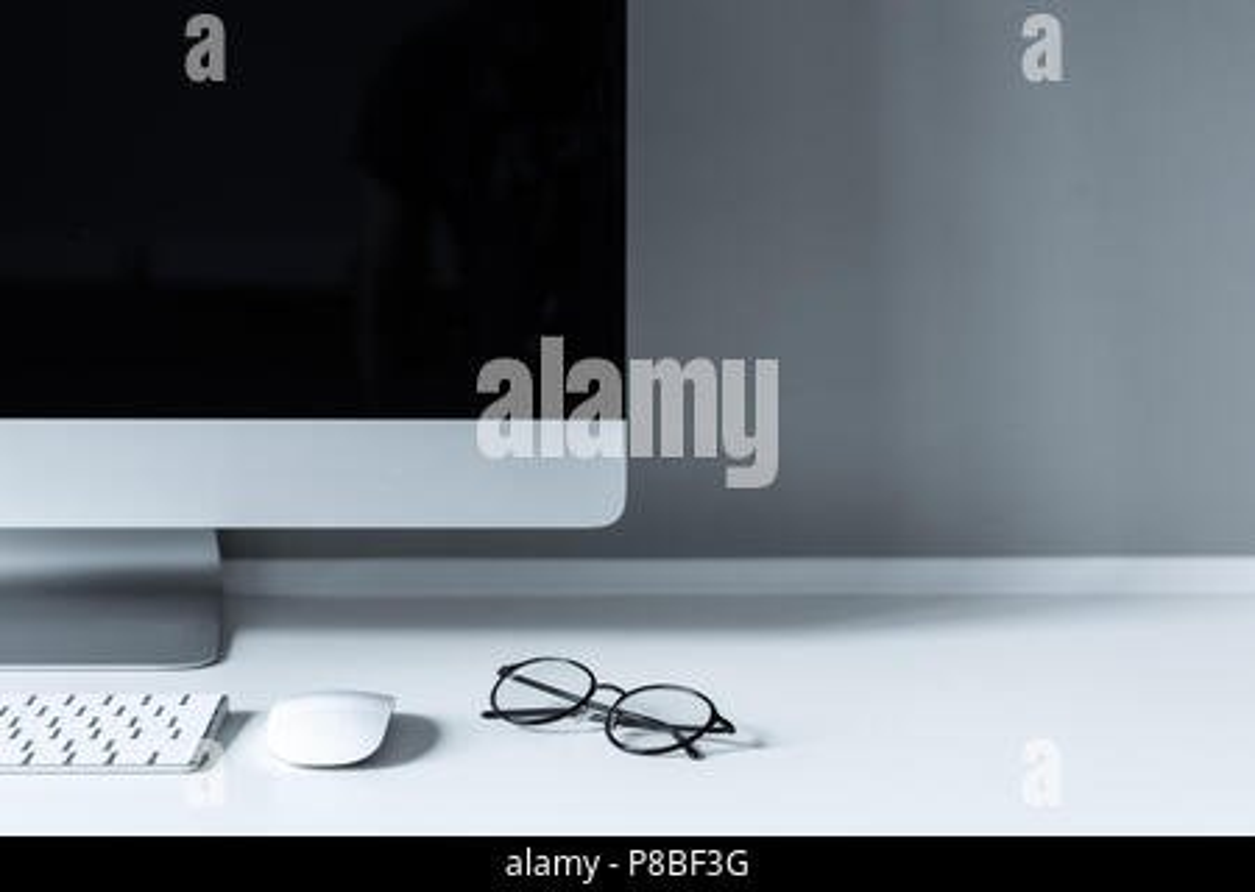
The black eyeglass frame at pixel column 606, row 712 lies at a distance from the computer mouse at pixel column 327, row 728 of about 16.4 cm.
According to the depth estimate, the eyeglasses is 101.1 cm from the camera.
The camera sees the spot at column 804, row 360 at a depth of 132.5 cm.
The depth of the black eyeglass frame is 102.7 cm.
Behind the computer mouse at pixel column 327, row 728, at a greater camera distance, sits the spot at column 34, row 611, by 19.7 cm.
